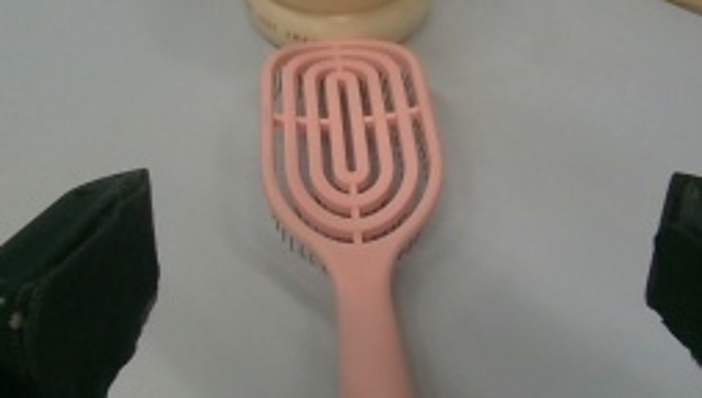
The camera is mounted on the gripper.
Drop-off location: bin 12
**Question:** Looking at this photo, is the spot at pixel 327,103 farther from the camera than the brush handle near 374,366? Answer in JSON.
**Answer:** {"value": true}

**Question:** I'd like to know the distance between the brush handle near 374,366 and the spot at pixel 667,4. (in meters) Answer in JSON.
**Answer:** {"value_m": 0.280}

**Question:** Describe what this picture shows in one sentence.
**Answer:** A pink vented hairbrush lies bristles-down on a pale grey surface between two dark gripper fingers, with the base of a cream-coloured object behind it.

**Question:** Camera distance of the spot at pixel 363,45? (in meters) Answer in JSON.
**Answer:** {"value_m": 0.283}

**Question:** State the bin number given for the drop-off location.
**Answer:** Bin 12

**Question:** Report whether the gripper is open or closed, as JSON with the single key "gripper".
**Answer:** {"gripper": "open"}

